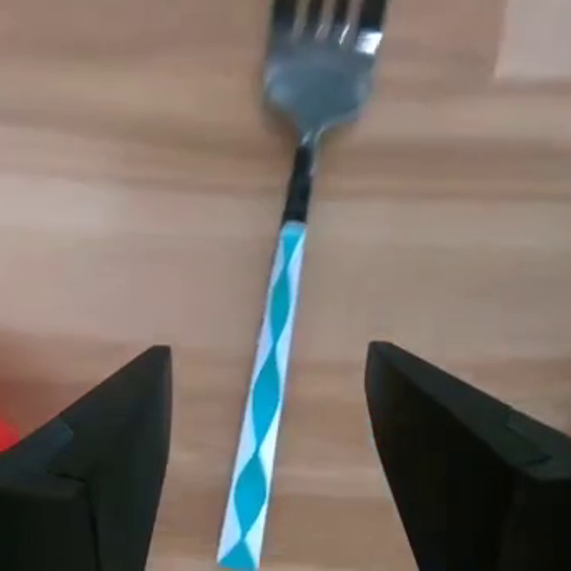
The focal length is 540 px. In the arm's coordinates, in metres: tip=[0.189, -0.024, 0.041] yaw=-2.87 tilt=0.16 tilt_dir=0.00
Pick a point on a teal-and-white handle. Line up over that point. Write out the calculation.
Teal-and-white handle: at (252, 473)
Where the gripper would land: (280, 281)
Error right in the image: about -0.007 m
Error up in the image: about -0.067 m
Image right, in the arm's axes = (cos(yaw), sin(yaw)) = (cos(-2.87), sin(-2.87)) = (-0.963, -0.268)
Image up, in the arm's axes = (-sin(yaw), cos(yaw)) = (0.268, -0.963)
Move = error right * image right + error up * image up = -0.007 * (-0.963, -0.268) + (-0.067) * (0.268, -0.963) = (-0.011, 0.066) m
Target = tip + move = (0.189, -0.024) + (-0.011, 0.066) = (0.178, 0.042) m
Distance to move = sqrt((-0.011)^2 + 0.066^2) = 0.067 m
Lined up already (within 0.02 m)? 0.067 >= 0.02, so no
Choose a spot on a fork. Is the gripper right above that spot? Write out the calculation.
Fork: at (327, 29)
Where the gripper would land: (280, 281)
Error right in the image: about 0.009 m
Error up in the image: about 0.069 m
Image right, in the arm's axes = (cos(yaw), sin(yaw)) = (cos(-2.87), sin(-2.87)) = (-0.963, -0.268)
Image up, in the arm's axes = (-sin(yaw), cos(yaw)) = (0.268, -0.963)
Move = error right * image right + error up * image up = 0.009 * (-0.963, -0.268) + 0.069 * (0.268, -0.963) = (0.010, -0.069) m
Target = tip + move = (0.189, -0.024) + (0.010, -0.069) = (0.199, -0.093) m
Distance to move = sqrt(0.010^2 + (-0.069)^2) = 0.070 m
Lined up (within 0.02 m)? 0.070 >= 0.02, so no
